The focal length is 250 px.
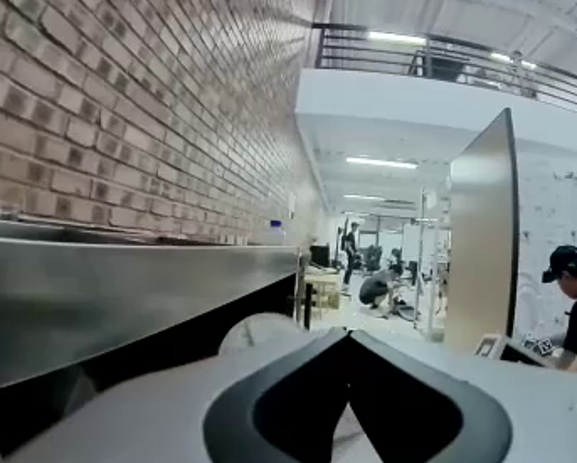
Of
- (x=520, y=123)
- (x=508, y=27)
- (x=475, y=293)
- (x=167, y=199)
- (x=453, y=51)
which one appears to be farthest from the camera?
(x=508, y=27)

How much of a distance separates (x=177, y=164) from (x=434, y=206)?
303.9cm

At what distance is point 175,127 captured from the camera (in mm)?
907

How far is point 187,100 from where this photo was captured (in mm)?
933

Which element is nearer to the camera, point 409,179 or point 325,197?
point 409,179

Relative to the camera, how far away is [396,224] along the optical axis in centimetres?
491.1

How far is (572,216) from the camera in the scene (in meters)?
1.34

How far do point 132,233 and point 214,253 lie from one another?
0.61 metres

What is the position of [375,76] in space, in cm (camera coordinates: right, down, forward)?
(96.0, -181.8, 251.9)

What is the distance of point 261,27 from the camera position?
141.3 centimetres

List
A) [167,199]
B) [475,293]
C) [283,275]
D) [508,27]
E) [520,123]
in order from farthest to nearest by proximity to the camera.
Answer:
1. [508,27]
2. [520,123]
3. [475,293]
4. [167,199]
5. [283,275]

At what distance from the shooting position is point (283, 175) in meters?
2.60

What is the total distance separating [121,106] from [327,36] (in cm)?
327.4

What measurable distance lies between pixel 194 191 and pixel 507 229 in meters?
1.43

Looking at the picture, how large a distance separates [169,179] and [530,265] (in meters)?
2.41

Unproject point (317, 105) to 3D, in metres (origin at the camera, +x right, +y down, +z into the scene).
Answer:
(0.282, -1.419, 2.643)

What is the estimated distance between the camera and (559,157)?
2.11 m

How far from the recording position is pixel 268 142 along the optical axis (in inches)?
78.10

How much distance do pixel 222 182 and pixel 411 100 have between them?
236.9 centimetres

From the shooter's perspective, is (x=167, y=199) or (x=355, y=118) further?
(x=355, y=118)

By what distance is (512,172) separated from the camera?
85.6 centimetres

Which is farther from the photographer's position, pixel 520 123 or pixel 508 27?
pixel 508 27

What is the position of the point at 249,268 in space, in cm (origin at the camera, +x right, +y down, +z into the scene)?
(-6.5, 6.1, 42.9)
